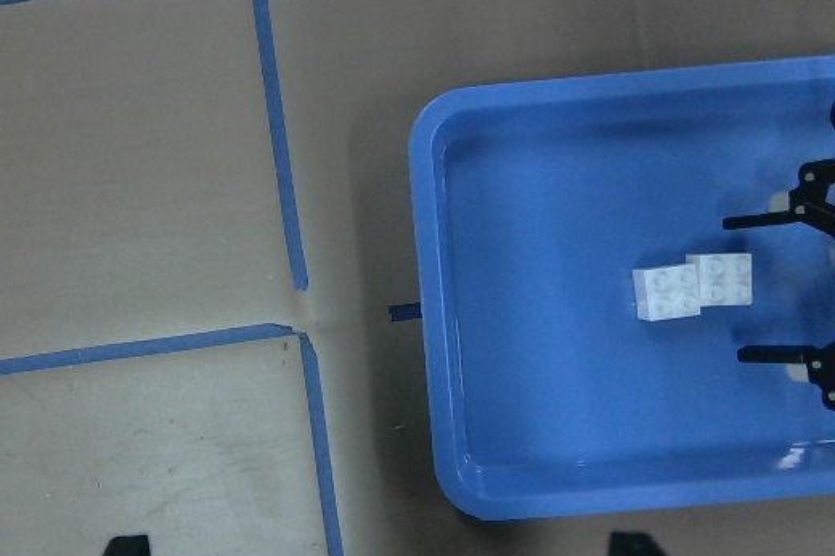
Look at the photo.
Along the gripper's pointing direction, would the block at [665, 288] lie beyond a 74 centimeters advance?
No

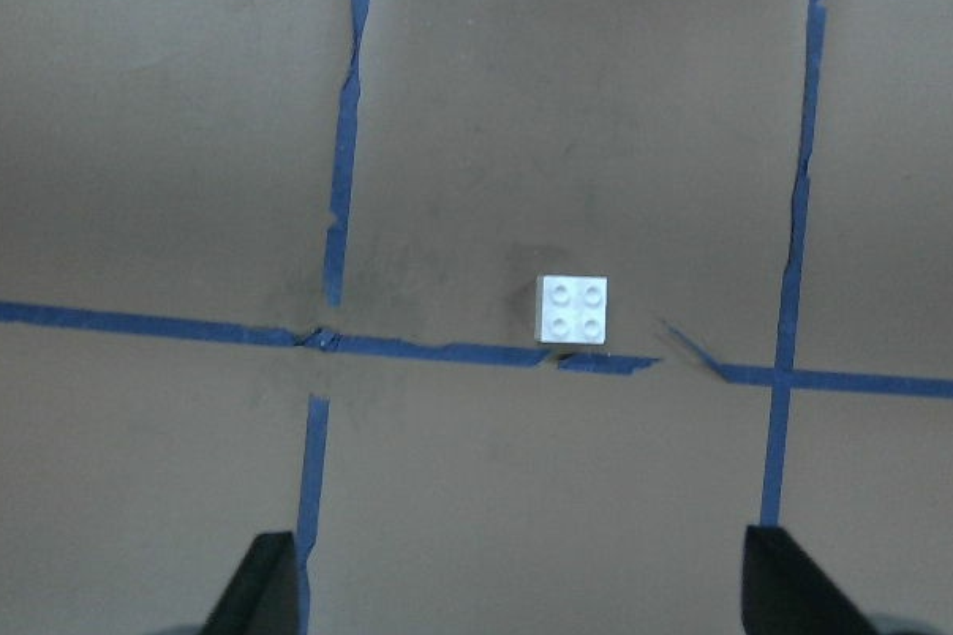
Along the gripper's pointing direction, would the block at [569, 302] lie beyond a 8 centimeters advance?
Yes

